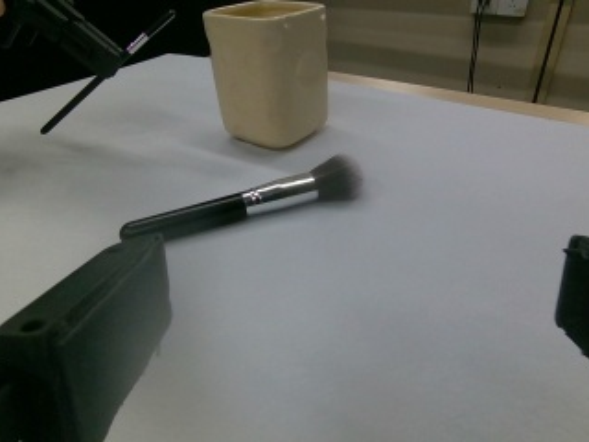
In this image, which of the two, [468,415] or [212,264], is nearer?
[468,415]

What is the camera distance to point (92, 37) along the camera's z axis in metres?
0.323

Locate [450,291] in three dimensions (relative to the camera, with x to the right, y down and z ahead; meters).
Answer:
(0.083, 0.038, 0.206)

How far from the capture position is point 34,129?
17.58 inches

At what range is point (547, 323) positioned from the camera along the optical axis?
0.183m

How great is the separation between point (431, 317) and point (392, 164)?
0.158 meters

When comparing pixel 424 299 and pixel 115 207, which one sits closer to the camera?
pixel 424 299

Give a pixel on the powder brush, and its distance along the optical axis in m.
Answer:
(240, 205), 0.269 m

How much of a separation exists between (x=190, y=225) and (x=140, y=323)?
0.192 metres

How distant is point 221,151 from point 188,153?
0.030m

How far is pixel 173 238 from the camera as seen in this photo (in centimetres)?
26.6

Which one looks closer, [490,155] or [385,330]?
[385,330]

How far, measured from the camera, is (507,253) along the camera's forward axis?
8.87 inches

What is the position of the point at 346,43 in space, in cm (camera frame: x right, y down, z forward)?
(21.7, -72.9, 162.3)

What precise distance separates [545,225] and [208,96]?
1.291 feet

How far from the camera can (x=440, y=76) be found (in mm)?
1465

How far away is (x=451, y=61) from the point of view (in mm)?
1414

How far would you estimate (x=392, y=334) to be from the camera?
18.9cm
